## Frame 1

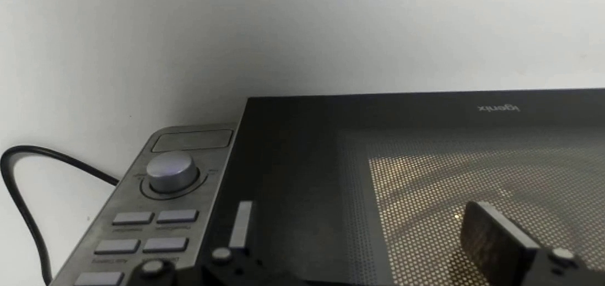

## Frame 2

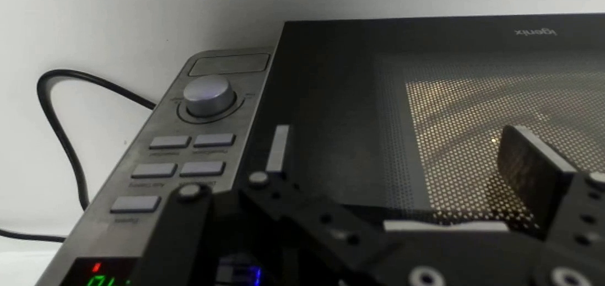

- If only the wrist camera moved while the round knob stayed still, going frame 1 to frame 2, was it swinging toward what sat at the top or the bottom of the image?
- The bottom
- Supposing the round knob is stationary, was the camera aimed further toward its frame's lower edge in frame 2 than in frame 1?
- Yes
